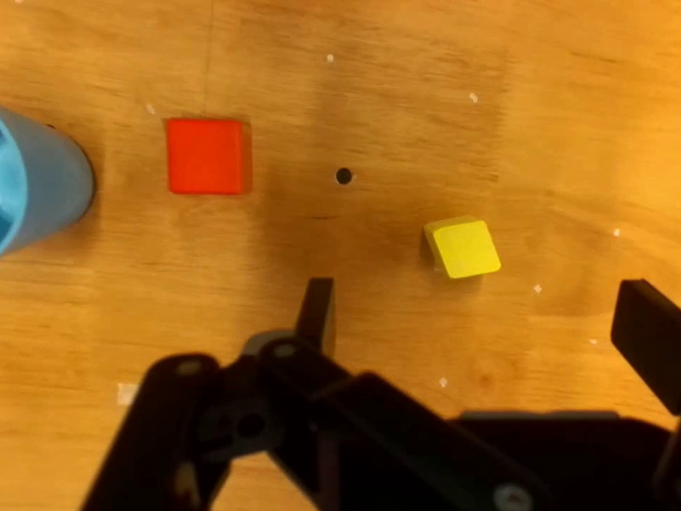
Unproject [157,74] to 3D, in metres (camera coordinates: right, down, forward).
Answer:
(-0.106, -0.106, 0.316)

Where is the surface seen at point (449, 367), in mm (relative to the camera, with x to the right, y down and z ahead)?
(71, 73, 334)

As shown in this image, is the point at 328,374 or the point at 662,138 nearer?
the point at 328,374

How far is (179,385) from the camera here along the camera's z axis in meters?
0.102

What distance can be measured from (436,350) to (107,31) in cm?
27.4

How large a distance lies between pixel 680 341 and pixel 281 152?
0.246 meters

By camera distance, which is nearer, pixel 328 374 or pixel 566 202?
pixel 328 374

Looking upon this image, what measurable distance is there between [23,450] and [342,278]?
0.225 metres

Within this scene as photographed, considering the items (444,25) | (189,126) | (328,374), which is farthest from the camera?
(444,25)

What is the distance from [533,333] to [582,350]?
0.036m

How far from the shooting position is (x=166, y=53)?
315mm

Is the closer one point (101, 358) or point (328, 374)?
point (328, 374)

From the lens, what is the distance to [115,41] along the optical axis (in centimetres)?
31.5

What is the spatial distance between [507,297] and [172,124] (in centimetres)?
22.2

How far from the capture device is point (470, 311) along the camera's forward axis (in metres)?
0.329

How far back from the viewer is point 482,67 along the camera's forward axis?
12.29 inches

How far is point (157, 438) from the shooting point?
8.9 centimetres

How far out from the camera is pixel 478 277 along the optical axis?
0.327m

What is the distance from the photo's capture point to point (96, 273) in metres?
0.329

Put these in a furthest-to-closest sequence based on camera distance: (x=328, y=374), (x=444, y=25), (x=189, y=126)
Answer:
(x=444, y=25) → (x=189, y=126) → (x=328, y=374)

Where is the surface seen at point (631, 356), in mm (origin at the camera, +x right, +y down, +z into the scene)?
(85, 29, 144)

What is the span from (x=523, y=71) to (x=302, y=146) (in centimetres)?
14.4

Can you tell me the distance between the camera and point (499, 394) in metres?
0.335
